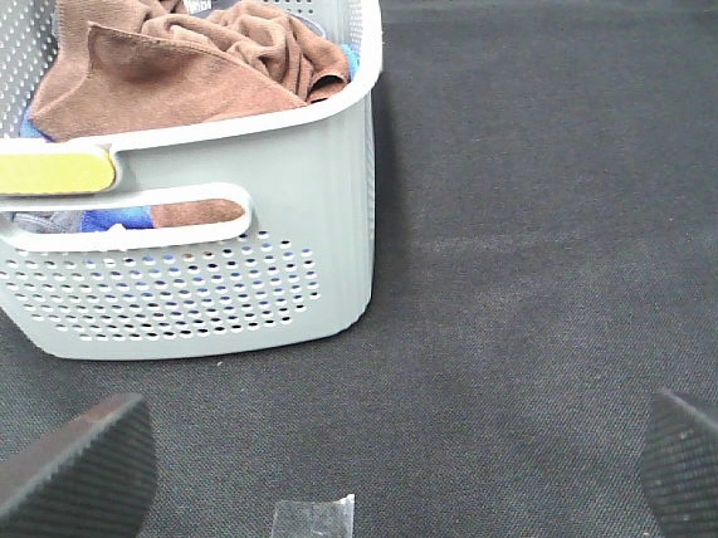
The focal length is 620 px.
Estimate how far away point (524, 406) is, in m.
0.392
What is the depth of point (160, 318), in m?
0.368
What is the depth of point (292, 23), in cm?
50.8
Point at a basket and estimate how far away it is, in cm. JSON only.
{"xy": [253, 269], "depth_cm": 34.4}
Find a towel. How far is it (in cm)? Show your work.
Pixel: (190, 64)
Opposite edges: (49, 71), (347, 71)
Size in pixels = 347 - 49 = 298 px
True size: about 22.8 cm
Depth = focal length * true size / size in pixels = 620 * 22.8 / 298 = 47.4 cm
